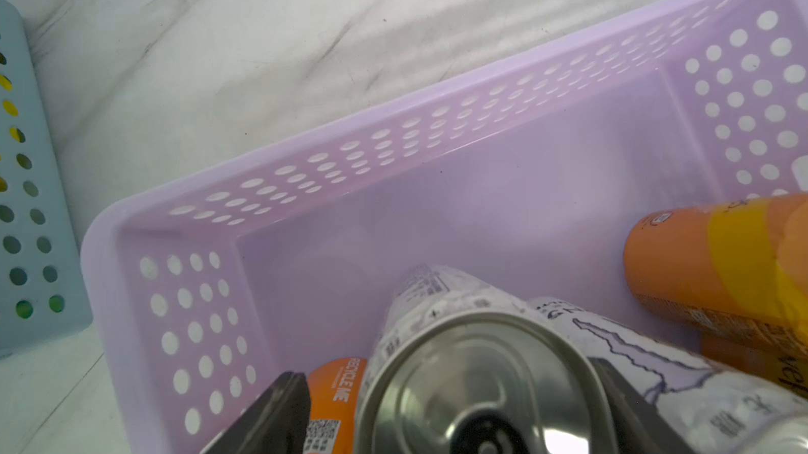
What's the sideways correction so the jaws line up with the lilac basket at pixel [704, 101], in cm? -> 17.8 cm to the right.
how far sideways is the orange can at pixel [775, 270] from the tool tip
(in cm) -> 13.1 cm to the right.
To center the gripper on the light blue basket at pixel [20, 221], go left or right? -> Left.
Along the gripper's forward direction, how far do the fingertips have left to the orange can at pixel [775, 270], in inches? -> 1.5 in.
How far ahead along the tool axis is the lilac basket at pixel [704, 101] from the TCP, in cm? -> 15.7 cm.
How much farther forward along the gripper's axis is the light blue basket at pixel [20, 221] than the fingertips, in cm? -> 7.9 cm.
